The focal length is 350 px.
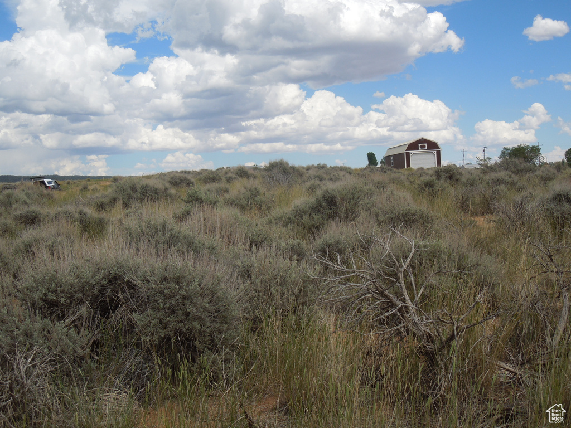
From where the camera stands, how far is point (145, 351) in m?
3.04

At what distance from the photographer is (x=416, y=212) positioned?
7176 mm

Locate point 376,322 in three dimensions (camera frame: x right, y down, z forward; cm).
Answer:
(89, 107, 343)

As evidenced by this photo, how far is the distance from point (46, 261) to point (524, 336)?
4862 mm

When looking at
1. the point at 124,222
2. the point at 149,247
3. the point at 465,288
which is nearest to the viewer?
the point at 465,288

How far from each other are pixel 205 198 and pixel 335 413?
316 inches

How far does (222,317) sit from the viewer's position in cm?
322

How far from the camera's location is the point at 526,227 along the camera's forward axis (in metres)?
6.74

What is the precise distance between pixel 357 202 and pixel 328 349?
6.39m

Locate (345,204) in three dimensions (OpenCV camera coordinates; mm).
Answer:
(1511, -232, 8805)

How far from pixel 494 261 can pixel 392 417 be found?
362 cm

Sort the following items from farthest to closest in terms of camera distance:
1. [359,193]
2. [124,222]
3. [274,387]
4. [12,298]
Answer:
1. [359,193]
2. [124,222]
3. [12,298]
4. [274,387]

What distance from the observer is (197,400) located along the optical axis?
263 centimetres

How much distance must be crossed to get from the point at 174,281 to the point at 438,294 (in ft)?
9.04

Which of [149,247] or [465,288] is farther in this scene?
[149,247]

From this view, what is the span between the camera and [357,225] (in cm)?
695

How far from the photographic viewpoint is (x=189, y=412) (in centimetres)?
242

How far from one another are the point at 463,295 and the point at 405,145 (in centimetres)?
4687

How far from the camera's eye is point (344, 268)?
2.76m

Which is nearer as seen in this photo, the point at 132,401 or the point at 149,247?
the point at 132,401

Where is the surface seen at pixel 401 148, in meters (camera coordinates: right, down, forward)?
(16.02, -9.07, 48.34)

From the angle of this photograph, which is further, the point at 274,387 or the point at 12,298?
the point at 12,298

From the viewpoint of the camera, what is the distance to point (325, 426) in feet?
7.52
